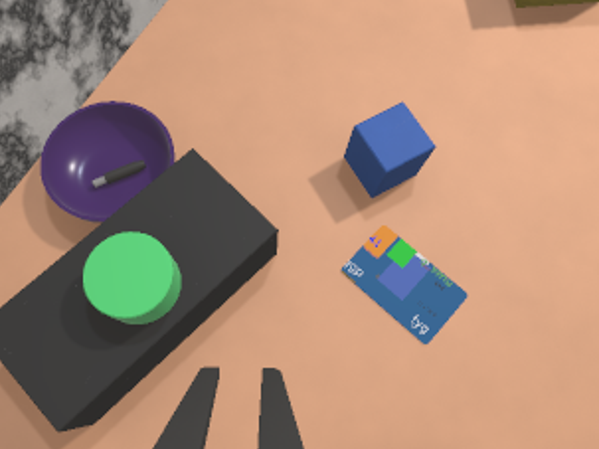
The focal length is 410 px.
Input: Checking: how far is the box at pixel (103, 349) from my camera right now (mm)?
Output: 233 mm.
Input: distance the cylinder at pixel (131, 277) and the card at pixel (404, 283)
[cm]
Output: 20.1 cm.
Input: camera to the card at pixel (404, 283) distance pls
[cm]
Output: 31.8 cm.
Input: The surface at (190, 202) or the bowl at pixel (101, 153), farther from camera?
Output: The bowl at pixel (101, 153).
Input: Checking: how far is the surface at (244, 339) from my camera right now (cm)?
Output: 29.3 cm.
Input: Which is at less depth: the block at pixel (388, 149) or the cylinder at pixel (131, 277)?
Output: The cylinder.
